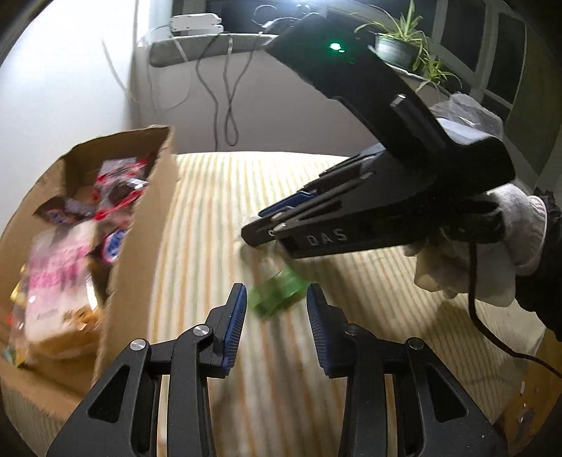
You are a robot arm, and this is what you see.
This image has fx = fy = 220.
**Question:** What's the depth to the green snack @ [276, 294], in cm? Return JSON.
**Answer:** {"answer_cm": 14.8}

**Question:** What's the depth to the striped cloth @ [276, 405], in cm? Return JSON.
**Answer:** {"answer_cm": 9.9}

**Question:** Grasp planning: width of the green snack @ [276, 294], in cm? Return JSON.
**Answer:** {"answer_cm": 2.5}

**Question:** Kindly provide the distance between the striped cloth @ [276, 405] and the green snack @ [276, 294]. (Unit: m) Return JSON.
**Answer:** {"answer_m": 0.077}

